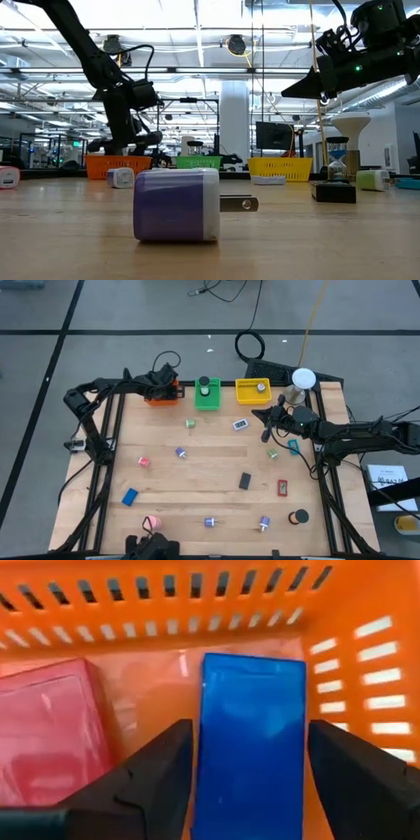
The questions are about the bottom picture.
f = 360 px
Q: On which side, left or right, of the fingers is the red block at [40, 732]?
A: My answer: left.
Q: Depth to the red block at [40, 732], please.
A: Around 0.110 meters.
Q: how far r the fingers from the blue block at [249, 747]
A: 0.010 meters away.
